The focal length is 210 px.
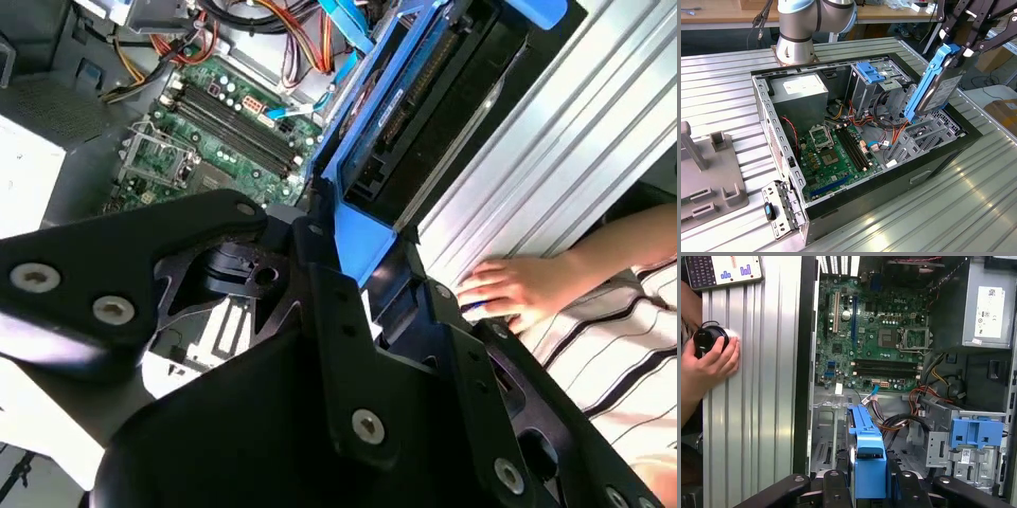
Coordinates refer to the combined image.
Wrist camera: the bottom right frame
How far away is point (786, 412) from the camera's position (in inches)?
19.31

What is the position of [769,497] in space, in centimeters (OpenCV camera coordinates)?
(-3.5, 4.9, 9.0)

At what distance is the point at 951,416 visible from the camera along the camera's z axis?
13.19 inches

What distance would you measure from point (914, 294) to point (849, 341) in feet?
0.584

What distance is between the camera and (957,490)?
9.7 cm

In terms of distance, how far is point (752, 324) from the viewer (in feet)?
1.561

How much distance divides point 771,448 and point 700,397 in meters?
0.201

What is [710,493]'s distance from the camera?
1.642 ft

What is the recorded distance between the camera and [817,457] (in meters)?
0.401

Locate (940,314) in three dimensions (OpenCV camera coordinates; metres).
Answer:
(0.183, -0.142, 0.414)

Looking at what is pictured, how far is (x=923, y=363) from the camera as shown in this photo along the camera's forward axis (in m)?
0.480

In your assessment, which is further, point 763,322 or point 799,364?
point 763,322

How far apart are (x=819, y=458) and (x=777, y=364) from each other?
233 millimetres

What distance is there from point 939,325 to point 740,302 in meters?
0.439

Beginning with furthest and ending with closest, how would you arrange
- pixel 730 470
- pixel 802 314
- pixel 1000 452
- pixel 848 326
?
pixel 730 470 → pixel 848 326 → pixel 1000 452 → pixel 802 314

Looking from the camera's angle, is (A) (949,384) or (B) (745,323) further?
(B) (745,323)

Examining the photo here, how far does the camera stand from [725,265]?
450 millimetres
